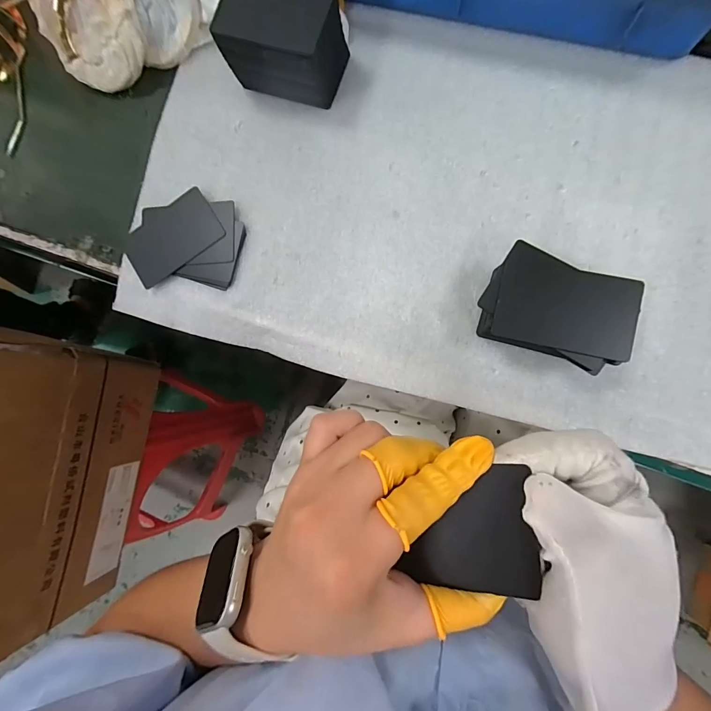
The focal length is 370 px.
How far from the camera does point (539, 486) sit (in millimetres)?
148

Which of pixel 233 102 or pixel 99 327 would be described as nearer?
pixel 233 102

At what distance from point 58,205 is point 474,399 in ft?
1.332

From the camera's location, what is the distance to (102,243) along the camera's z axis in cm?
33.6

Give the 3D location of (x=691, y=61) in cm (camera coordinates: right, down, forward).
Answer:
(25.3, -22.2, 28.2)

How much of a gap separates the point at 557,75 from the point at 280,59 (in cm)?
21.6

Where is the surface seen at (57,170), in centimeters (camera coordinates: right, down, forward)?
(-27.4, -17.0, 34.4)

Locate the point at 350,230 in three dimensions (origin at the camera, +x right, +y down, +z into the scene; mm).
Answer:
(-4, -104, 310)

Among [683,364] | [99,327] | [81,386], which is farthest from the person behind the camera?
[99,327]

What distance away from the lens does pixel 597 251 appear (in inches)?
10.96

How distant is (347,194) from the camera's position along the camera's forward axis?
312 mm

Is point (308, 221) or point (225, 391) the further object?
point (225, 391)

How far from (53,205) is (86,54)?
13.4 centimetres

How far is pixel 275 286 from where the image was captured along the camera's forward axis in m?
0.311

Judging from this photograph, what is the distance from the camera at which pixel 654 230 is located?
0.901 ft

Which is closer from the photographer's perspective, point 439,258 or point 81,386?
point 439,258

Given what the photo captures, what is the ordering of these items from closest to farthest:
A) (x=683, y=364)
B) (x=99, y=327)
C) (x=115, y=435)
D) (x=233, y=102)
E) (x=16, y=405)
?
1. (x=683, y=364)
2. (x=233, y=102)
3. (x=16, y=405)
4. (x=115, y=435)
5. (x=99, y=327)

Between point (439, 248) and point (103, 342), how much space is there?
116.8 centimetres

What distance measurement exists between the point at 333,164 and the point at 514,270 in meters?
0.173

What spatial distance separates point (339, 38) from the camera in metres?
0.296

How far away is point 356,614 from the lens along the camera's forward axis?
137 mm

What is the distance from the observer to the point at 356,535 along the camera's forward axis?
0.454 ft

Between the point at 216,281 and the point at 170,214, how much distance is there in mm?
72
